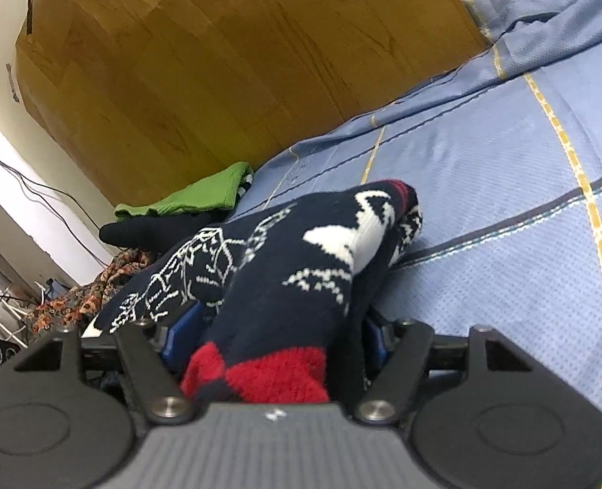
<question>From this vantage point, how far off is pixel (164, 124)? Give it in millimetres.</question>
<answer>544 mm</answer>
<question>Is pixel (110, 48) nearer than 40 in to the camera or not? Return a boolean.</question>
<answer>true</answer>
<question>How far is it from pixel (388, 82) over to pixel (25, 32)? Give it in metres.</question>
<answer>0.700 m</answer>
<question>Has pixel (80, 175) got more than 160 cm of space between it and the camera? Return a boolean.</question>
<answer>false</answer>
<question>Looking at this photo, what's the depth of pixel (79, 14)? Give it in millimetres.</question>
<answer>414 mm</answer>
